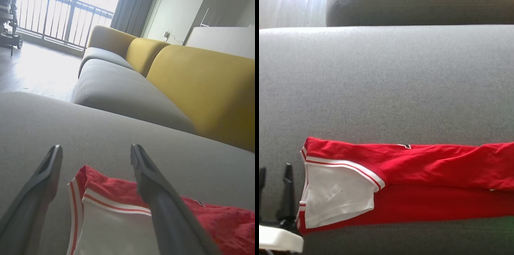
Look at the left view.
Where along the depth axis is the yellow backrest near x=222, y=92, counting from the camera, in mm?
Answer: That's 806 mm.
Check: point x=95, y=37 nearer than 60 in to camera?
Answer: No.
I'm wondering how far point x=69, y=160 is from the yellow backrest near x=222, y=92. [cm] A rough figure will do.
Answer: About 76 cm apart.
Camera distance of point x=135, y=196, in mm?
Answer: Somewhere near 234 mm.
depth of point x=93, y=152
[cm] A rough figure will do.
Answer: About 31 cm from the camera.
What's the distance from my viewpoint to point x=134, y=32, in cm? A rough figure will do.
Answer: Somewhere near 305 cm.
